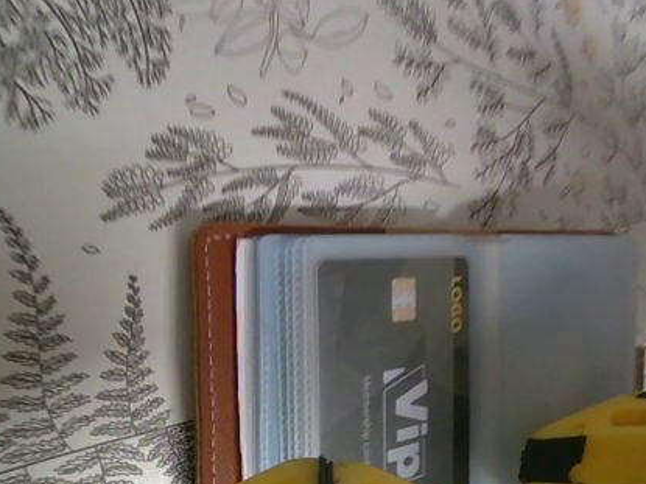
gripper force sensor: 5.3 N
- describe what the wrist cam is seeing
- An open brown card holder with clear sleeves and a dark VIP card inside lies on a surface printed with leafy plant drawings, with yellow and black gripper parts at the bottom edge.
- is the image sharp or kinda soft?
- It's fairly soft and grainy, with fine details a bit blurred.
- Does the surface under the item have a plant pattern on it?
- Yes, leafy branches.
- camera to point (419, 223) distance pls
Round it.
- Approximately 7 inches
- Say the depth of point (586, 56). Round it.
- Approximately 10 inches
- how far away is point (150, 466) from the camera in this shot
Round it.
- Approximately 5 inches
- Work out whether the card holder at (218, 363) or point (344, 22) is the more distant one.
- Point (344, 22)
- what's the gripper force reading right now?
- The gripper force sensor reads 5.3 N.
